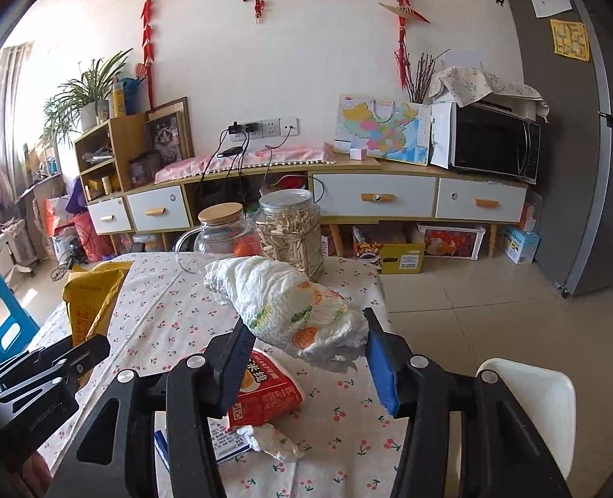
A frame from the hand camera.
(1) Now determine: the surface at [411, 396] or the surface at [357, 153], which is farther from the camera?
A: the surface at [357, 153]
B: the surface at [411, 396]
Solution: A
(2) Now determine: the surface at [243, 303] or the surface at [338, 161], which is farther from the camera?
A: the surface at [243, 303]
B: the surface at [338, 161]
Solution: B
(3) Now determine: the surface at [348, 214] or the surface at [255, 140], which is farther from the camera?
A: the surface at [348, 214]
B: the surface at [255, 140]
Solution: B
(4) depth of the surface at [120, 130]
A: 48.1 inches
B: 34.2 inches
Solution: B
(5) Find the real distance, not the image one, between the surface at [243, 303] and the surface at [255, 140].
A: 23.6 inches
B: 45.2 inches
C: 86.5 inches
Solution: B
